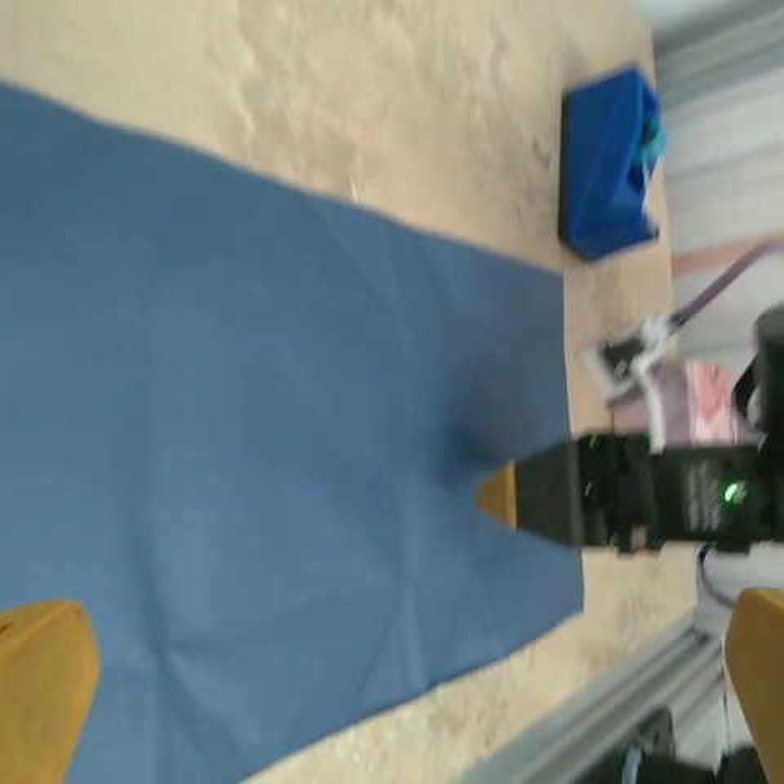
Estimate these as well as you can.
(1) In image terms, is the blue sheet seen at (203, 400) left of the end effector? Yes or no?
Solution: Yes
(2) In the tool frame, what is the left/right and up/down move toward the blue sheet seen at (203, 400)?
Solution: Left: 8.4 cm / down: 5.1 cm
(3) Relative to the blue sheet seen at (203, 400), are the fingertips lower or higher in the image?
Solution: Lower
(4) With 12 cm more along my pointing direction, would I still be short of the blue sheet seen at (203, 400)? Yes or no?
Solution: Yes
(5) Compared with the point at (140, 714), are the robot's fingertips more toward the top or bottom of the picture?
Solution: Top
